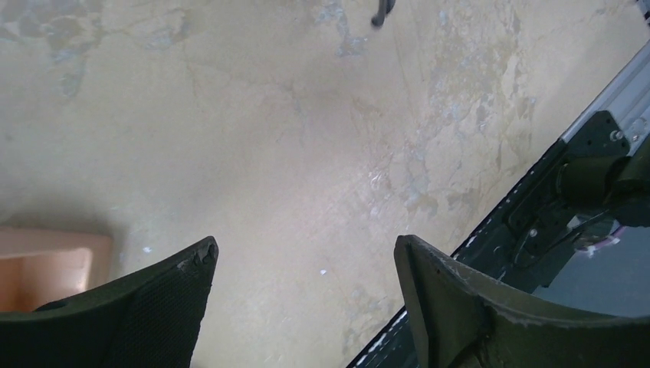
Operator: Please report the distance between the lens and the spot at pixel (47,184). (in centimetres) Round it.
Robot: 27
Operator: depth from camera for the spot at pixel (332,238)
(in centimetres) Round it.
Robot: 34
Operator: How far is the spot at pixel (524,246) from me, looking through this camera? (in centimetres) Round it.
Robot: 39
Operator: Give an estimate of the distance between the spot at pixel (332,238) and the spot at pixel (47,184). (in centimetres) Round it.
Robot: 25
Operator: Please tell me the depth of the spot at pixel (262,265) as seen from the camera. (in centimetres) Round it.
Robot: 32
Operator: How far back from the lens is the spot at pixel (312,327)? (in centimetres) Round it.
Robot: 34
